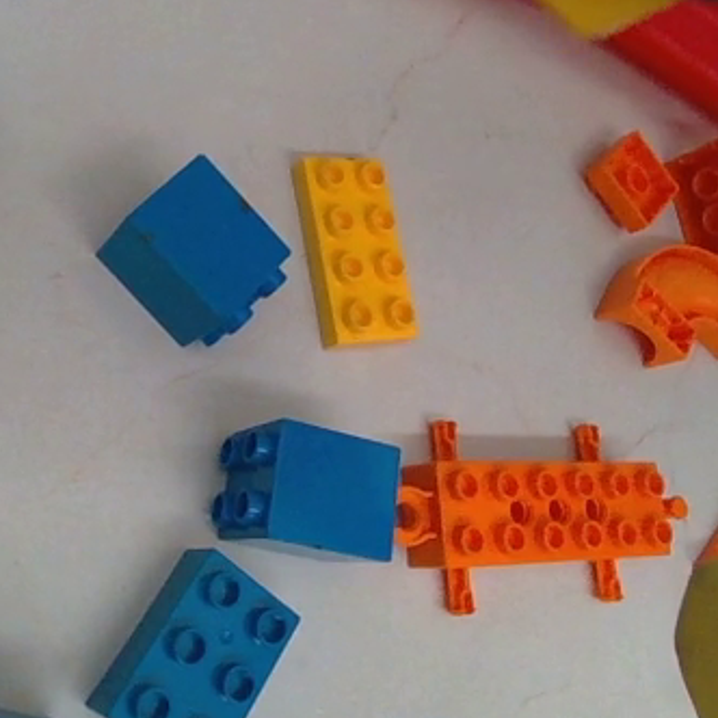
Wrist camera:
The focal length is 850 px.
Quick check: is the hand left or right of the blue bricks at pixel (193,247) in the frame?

right

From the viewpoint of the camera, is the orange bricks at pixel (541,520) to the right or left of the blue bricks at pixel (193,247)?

right

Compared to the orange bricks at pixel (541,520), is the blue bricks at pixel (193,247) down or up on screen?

up

